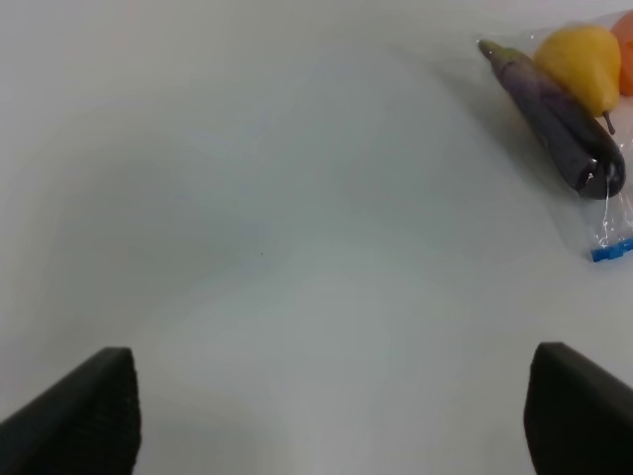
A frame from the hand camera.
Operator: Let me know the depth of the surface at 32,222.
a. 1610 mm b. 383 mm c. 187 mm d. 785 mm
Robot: b. 383 mm
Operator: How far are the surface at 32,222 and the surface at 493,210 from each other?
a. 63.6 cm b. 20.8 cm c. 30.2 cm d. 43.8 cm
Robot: c. 30.2 cm
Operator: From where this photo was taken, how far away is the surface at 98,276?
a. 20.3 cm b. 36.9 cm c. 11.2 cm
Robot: b. 36.9 cm
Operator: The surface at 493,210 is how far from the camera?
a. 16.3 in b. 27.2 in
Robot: a. 16.3 in
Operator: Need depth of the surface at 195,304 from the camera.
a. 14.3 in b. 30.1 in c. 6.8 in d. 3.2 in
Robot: a. 14.3 in
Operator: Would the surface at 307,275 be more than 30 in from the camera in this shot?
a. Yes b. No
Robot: b. No
